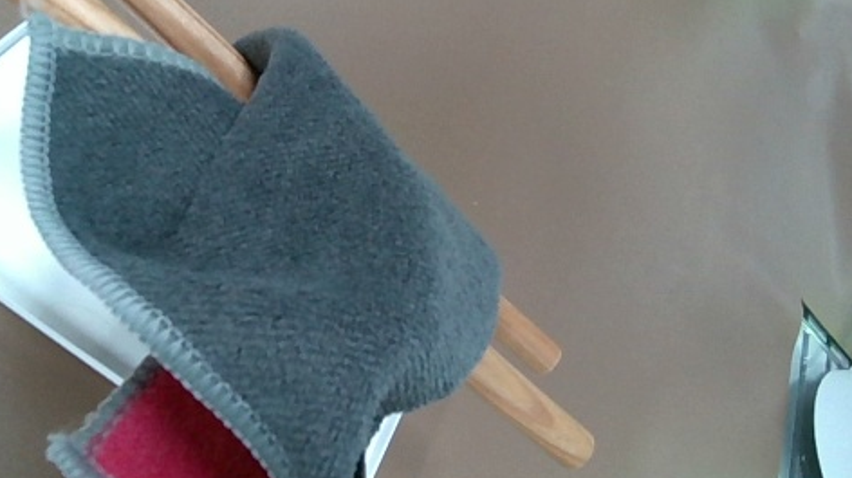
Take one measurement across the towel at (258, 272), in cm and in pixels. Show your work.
Physical size ≈ 11.6 cm
Endpoints: (60, 262), (498, 285)
Apparent size = √((498 - 60)² + (285 - 262)²) = 439 px
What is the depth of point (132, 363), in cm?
27.4
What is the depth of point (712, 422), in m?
0.488
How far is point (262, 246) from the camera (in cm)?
17.4
